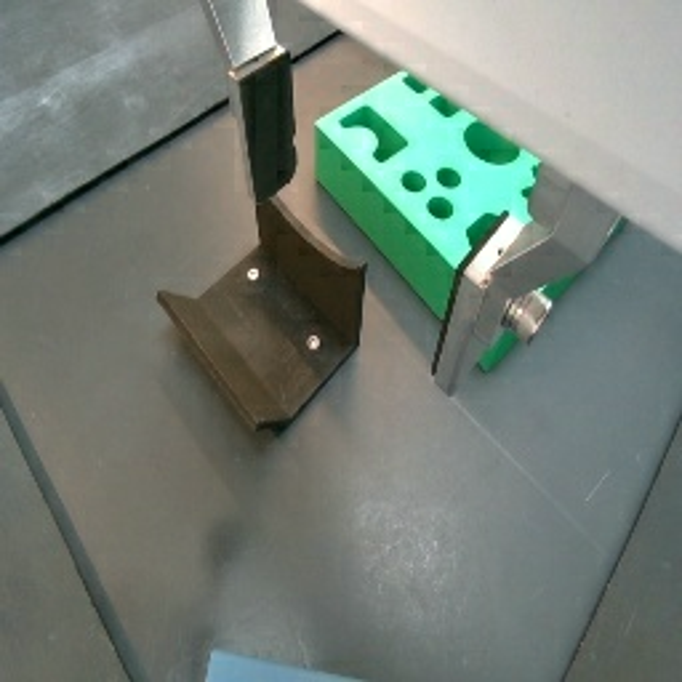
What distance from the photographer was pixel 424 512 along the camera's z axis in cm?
28.4

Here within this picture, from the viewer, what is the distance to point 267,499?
28.6 cm

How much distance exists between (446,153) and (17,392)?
38.5cm

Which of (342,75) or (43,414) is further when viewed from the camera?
(342,75)

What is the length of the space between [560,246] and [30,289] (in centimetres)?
41.6

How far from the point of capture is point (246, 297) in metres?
0.35

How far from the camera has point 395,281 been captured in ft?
1.23

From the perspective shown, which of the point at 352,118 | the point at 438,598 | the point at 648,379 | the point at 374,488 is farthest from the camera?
the point at 352,118

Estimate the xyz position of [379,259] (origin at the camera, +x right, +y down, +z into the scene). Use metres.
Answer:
(0.043, -0.056, 0.385)

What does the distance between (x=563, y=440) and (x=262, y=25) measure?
294mm

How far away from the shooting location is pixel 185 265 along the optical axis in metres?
0.38

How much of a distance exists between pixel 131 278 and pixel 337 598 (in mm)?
267

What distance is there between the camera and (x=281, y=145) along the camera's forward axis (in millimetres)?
152

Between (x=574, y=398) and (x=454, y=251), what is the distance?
12.8cm

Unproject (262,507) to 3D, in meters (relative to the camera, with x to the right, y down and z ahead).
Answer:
(-0.048, 0.085, 0.284)

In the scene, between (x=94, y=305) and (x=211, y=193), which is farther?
(x=211, y=193)

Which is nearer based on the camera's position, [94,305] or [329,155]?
[94,305]

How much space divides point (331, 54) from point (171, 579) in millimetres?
494

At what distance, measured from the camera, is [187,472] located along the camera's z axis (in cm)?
29.3

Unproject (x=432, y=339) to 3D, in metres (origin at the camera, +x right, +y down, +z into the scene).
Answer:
(0.083, -0.001, 0.347)

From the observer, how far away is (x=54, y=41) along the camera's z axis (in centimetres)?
40.0

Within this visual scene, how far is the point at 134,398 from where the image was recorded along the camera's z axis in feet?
1.04

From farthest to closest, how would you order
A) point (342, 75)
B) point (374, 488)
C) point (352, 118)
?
point (342, 75) > point (352, 118) > point (374, 488)
